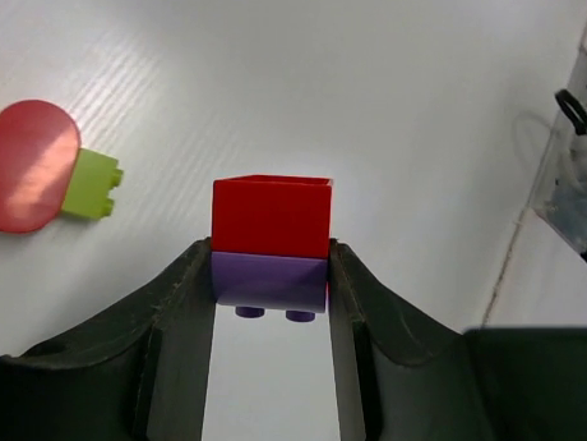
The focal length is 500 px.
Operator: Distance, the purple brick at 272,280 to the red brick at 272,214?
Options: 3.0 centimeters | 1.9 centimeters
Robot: 1.9 centimeters
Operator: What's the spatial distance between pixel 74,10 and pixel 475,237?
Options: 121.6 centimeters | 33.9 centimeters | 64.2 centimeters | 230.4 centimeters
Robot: 33.9 centimeters
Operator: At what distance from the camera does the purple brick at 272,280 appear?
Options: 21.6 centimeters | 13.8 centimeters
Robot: 13.8 centimeters
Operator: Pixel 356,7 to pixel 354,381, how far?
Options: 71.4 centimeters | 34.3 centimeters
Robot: 34.3 centimeters
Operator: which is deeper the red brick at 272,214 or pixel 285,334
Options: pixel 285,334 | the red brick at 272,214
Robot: pixel 285,334
